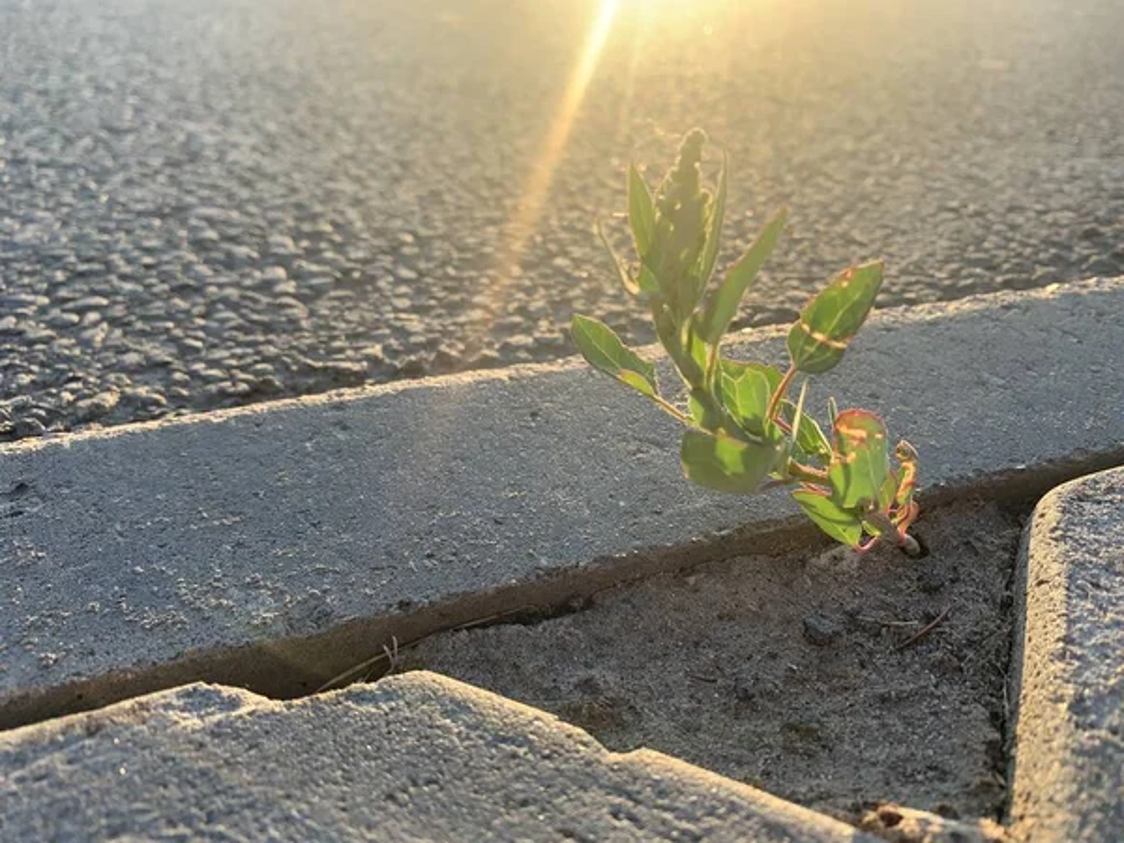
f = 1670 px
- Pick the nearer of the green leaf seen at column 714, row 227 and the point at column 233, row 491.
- the green leaf seen at column 714, row 227
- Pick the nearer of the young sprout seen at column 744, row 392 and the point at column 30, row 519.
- the young sprout seen at column 744, row 392
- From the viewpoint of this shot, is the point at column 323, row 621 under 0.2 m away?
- no
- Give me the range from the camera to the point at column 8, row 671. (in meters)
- 0.399 m
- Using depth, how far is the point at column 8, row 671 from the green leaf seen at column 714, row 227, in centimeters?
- 19.8 cm
